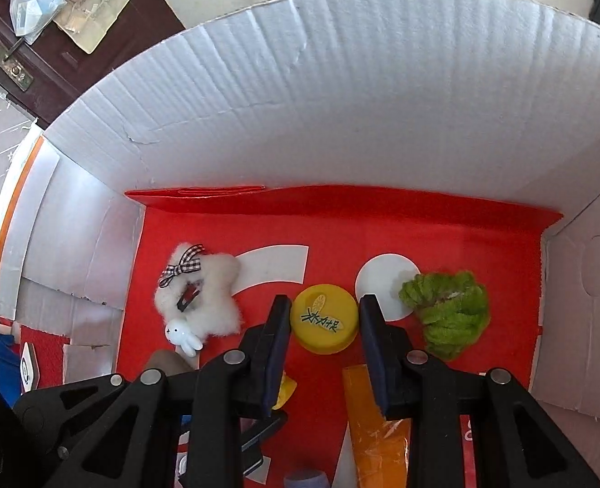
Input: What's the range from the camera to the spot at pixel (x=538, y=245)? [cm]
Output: 12.4 cm
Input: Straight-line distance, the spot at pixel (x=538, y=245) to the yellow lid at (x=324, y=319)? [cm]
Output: 13.9 cm
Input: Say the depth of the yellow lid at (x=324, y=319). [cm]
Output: 11.3 cm
